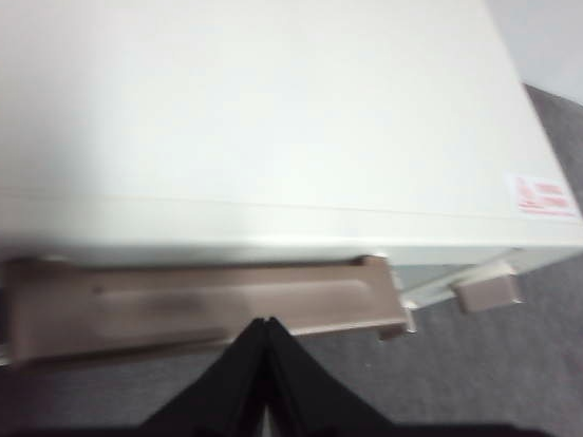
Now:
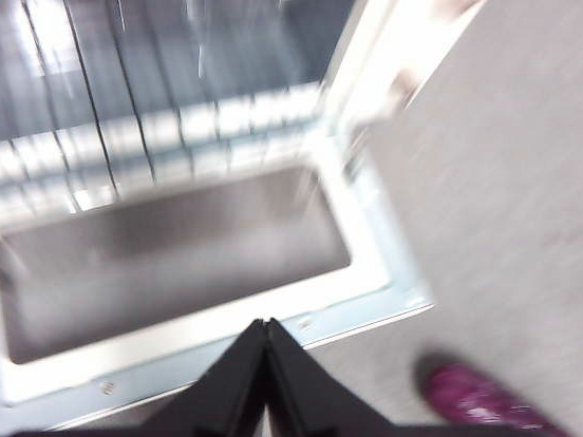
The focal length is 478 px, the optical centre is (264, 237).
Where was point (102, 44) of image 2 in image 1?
hidden
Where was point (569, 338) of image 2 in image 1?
out of view
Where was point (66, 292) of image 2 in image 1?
out of view
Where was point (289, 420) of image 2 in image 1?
on the gripper
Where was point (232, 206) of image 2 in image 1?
hidden
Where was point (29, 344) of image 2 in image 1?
out of view
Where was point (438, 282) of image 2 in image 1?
out of view
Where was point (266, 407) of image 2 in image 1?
on the gripper
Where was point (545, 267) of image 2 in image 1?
out of view
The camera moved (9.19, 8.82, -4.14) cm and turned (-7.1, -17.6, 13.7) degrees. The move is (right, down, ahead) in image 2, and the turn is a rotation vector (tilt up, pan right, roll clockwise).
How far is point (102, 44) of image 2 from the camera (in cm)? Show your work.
Same point in image 1: hidden, so can't triangulate
Estimated depth ≈ 36.3 cm
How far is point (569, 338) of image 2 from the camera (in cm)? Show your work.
Same point in image 1: out of view, so can't triangulate
Estimated depth ≈ 37.1 cm
